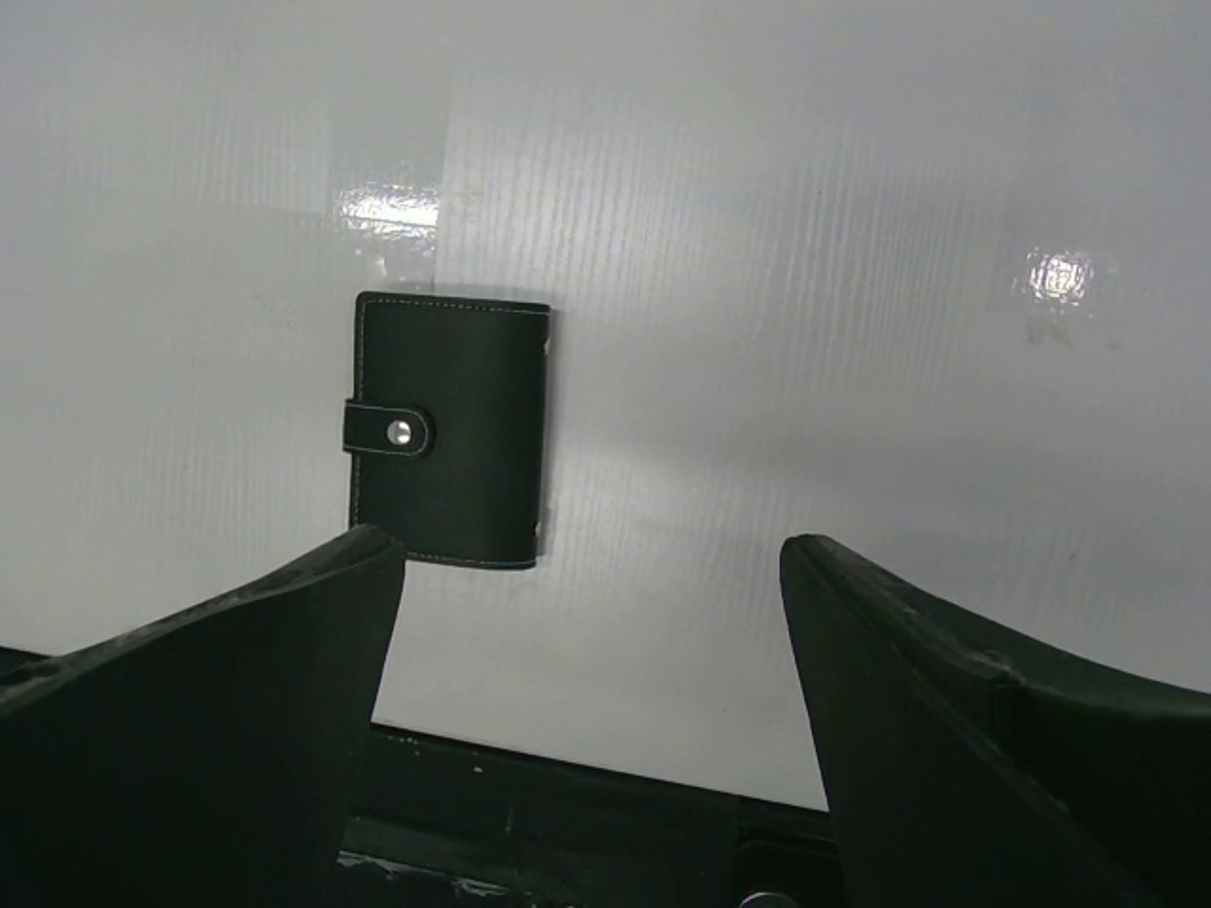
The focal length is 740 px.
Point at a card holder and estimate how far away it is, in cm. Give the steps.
Location: (455, 432)
Endpoints: (434, 563), (453, 297)
Size in pixels = sqrt((453 - 434)^2 + (563 - 297)^2) = 267 px
Real size: about 10.3 cm
Distance from the camera = focal length * real size / size in pixels = 740 * 10.3 / 267 = 28.5 cm
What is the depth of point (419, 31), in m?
0.281
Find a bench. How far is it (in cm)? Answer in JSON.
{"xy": [852, 227], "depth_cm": 27.4}
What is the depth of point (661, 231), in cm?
28.3
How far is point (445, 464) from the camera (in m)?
0.284
